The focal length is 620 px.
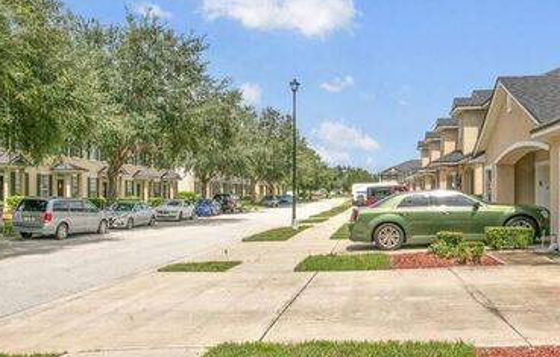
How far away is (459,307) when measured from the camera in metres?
8.74

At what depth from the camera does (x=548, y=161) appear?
63.6ft

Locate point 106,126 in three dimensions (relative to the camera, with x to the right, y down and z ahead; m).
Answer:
(-6.75, -2.01, 23.96)

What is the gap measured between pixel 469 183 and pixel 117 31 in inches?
836

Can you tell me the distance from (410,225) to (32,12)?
13374 millimetres

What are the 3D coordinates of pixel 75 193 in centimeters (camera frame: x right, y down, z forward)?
(-1650, 122, 4946)

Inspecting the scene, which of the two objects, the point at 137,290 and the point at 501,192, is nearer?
the point at 137,290

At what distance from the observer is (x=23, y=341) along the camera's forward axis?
24.6 feet

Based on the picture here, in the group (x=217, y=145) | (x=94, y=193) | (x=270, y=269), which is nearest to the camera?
(x=270, y=269)

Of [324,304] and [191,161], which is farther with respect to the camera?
[191,161]

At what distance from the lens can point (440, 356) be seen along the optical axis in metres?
6.10

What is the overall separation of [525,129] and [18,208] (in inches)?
707

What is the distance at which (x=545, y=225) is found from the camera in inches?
688

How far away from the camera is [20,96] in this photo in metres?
18.7

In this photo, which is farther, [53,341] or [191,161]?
[191,161]

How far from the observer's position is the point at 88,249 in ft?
65.1

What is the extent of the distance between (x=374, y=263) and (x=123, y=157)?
2449cm

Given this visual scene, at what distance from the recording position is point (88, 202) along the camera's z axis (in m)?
26.1

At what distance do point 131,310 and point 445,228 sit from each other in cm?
1054

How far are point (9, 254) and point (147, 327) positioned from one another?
1196cm

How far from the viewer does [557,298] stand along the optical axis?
30.3ft

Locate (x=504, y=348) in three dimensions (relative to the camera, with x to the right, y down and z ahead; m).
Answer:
(2.27, 1.72, 6.46)

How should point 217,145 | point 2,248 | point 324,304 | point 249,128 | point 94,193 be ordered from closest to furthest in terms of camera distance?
point 324,304 → point 2,248 → point 217,145 → point 94,193 → point 249,128
